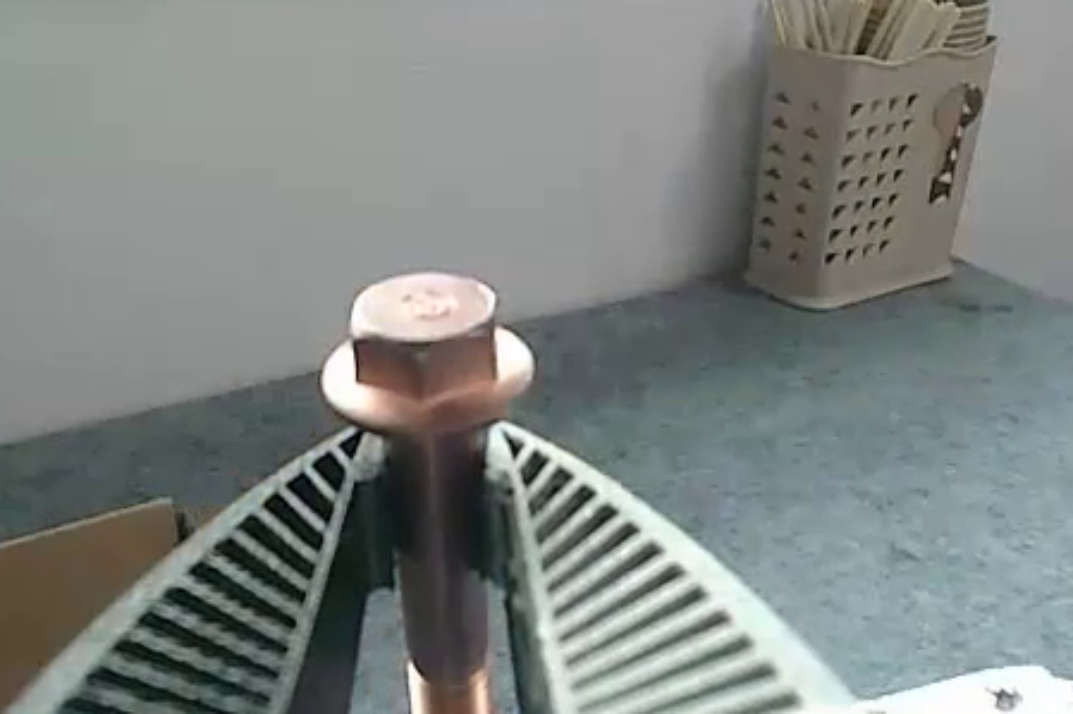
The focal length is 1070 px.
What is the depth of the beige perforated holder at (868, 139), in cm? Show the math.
Physical size ≈ 15.9 cm
Edges: (855, 302), (881, 63)
Size in the image = √((881 − 855)² + (302 − 63)²) = 240 px
Depth = focal length × physical size ÷ size in the image = 1070 × 15.9 ÷ 240 = 70.9 cm
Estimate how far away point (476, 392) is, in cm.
11.0
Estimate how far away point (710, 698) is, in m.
0.080
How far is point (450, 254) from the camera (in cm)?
60.0
